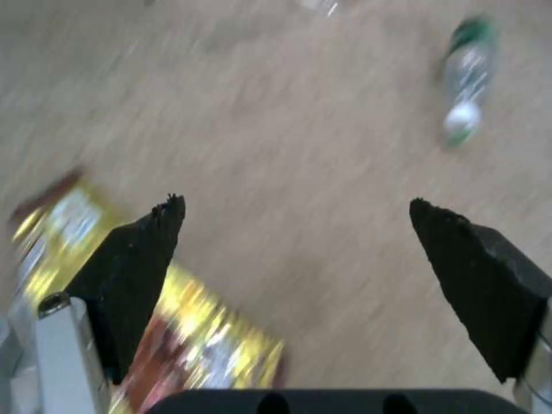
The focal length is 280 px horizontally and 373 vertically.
Question: Camera-to-spot at (18,265) range?
Answer: ~16.3 centimeters

Question: Determine whether the spot at (327,282) is located at a distance greater than 10 centimeters from the camera. Return a boolean.
Answer: true

Question: Is the spot at (170,183) at a shallower depth than the spot at (476,263)? Return a boolean.
Answer: false

Question: how far away is the spot at (13,114) from the camera in this shot
Answer: ~20.5 centimeters

Question: Find the distance between the spot at (367,63) and the camera.
Answer: ~34.0 centimeters

Question: Would you say the spot at (53,84) lies more than 40 centimeters from where the camera is? Return a boolean.
Answer: false

Question: Report the point-to-point distance between the spot at (18,265) and the spot at (13,114).
Answer: ~9.8 centimeters

